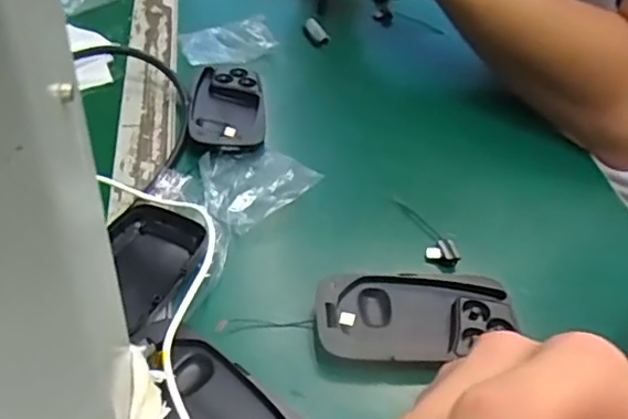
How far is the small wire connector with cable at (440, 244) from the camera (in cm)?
38.7
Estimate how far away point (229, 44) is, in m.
0.536
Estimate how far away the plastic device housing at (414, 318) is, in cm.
33.9
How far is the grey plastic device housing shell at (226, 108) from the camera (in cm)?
46.7
